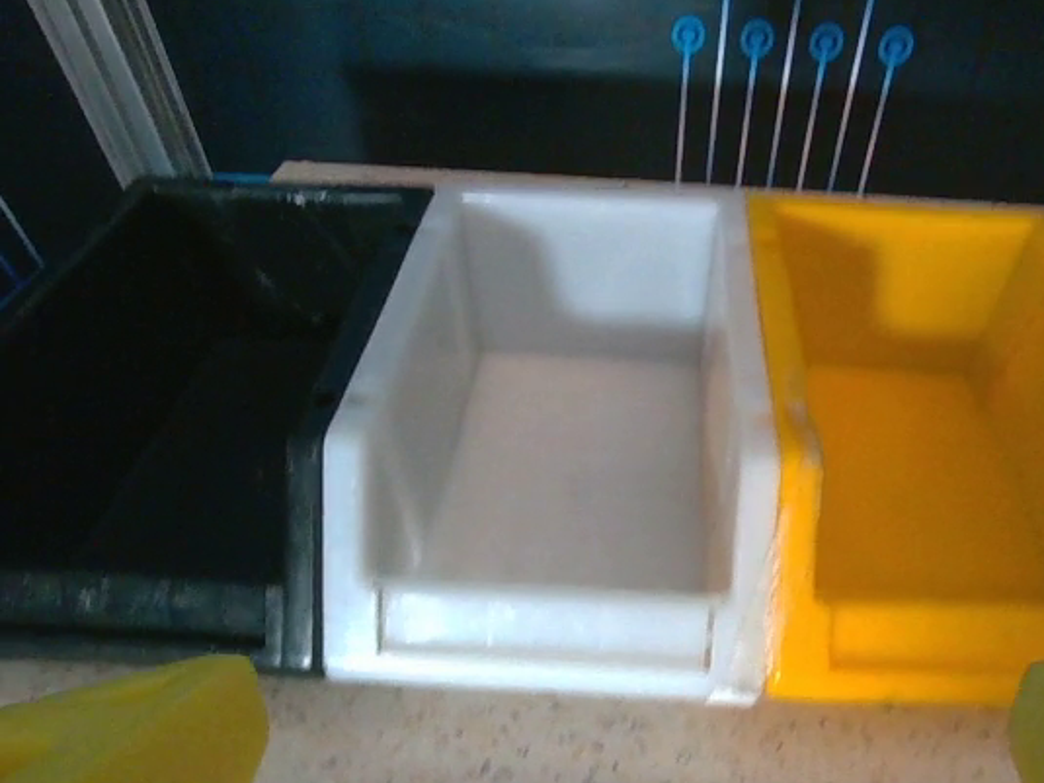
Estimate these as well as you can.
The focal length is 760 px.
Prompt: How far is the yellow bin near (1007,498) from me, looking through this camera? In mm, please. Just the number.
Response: 288

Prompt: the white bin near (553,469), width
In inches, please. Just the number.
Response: 4.7

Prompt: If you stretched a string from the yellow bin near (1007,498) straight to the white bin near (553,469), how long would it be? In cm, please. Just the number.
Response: 17.5

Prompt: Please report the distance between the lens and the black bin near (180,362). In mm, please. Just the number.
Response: 318

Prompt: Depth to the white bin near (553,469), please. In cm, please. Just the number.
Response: 30.0

